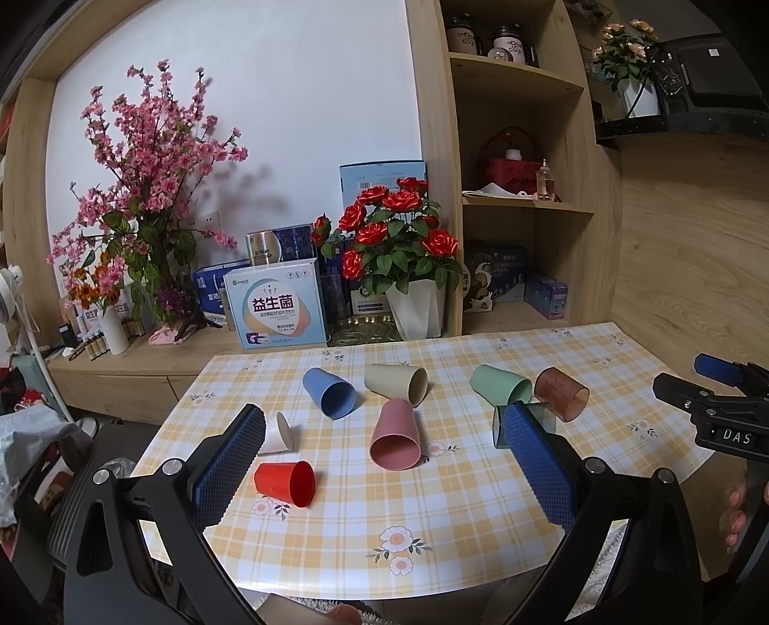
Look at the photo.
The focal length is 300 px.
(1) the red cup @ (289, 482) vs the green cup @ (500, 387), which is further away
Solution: green cup
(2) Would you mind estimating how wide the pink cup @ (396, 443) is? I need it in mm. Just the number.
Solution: 63
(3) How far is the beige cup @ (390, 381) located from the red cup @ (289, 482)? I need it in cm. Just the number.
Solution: 26.0
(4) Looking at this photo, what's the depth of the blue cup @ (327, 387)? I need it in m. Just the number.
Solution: 0.481
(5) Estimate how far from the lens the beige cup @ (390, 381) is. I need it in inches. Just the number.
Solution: 20.3
